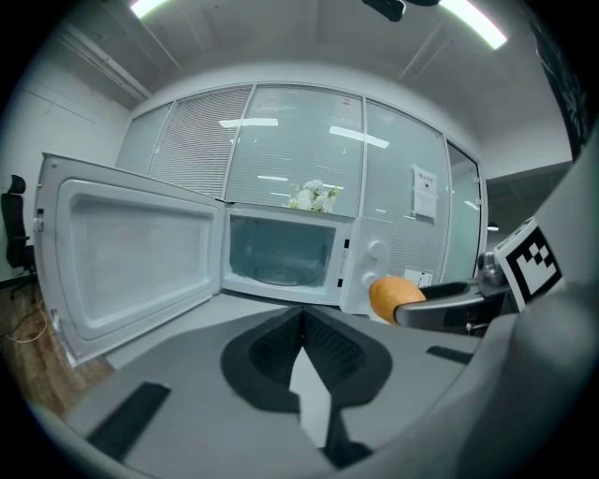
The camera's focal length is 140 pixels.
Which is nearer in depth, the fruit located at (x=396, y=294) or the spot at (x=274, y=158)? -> fruit located at (x=396, y=294)
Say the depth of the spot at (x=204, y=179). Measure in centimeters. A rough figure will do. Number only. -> 101
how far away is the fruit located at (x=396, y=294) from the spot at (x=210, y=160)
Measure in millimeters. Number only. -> 1445
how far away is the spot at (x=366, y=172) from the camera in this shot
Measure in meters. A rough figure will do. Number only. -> 1.02
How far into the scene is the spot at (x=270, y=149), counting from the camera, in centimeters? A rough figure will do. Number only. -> 101
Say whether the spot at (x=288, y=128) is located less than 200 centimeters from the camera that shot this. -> yes
